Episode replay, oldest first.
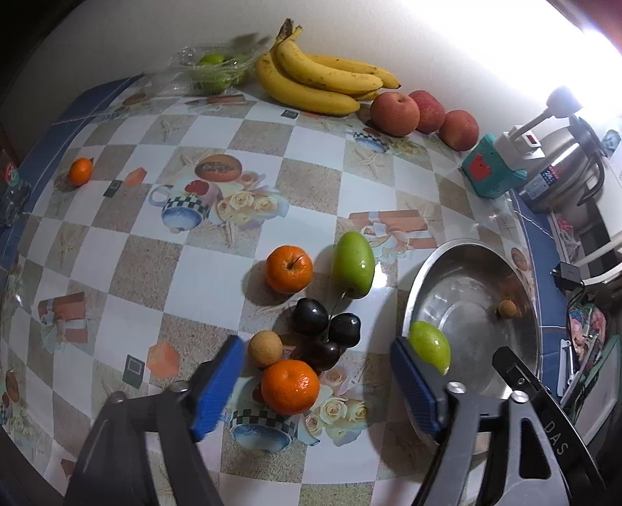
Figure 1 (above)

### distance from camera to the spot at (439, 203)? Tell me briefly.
Maybe 26.8 centimeters.

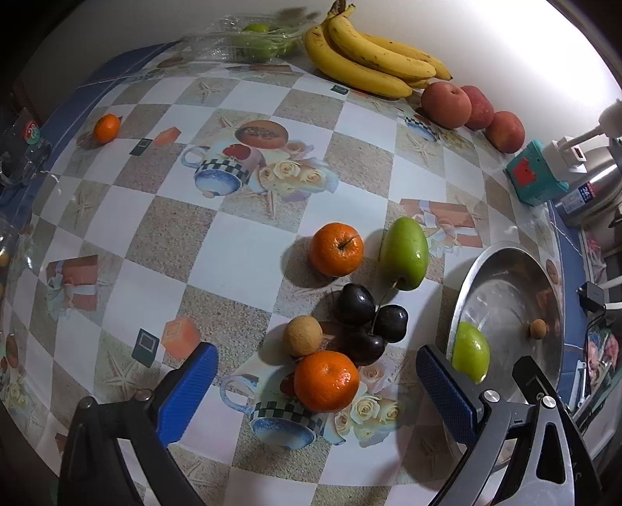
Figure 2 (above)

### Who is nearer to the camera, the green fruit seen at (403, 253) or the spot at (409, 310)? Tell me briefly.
I'd say the green fruit seen at (403, 253).

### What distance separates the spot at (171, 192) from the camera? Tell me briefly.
It's roughly 17.1 centimeters from the lens.

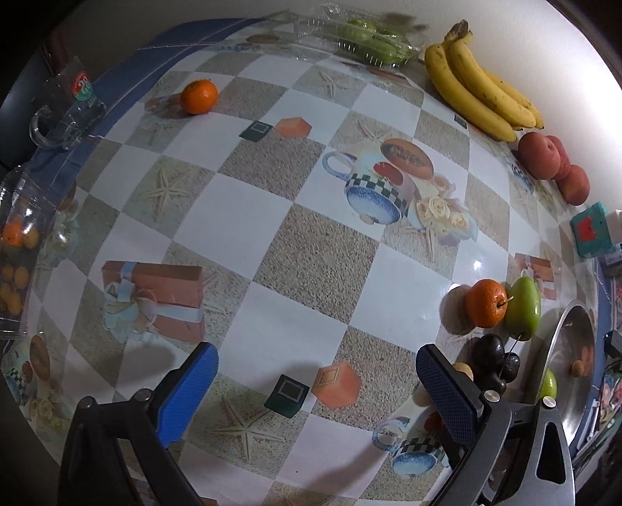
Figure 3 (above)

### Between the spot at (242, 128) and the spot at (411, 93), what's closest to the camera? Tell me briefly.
The spot at (242, 128) is nearer the lens.

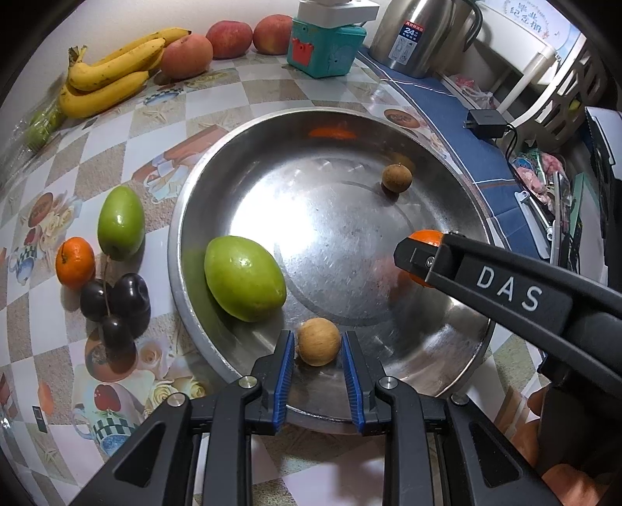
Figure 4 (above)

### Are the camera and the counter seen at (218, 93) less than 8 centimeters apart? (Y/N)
N

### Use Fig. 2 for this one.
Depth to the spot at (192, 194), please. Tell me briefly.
Roughly 17.4 centimeters from the viewpoint.

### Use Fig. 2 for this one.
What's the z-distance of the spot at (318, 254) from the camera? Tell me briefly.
Somewhere near 15.4 centimeters.

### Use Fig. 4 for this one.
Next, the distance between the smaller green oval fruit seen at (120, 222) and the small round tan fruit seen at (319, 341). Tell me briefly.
About 13.8 centimeters.

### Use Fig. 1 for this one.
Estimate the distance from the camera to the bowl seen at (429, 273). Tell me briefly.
Close to 19.9 centimeters.

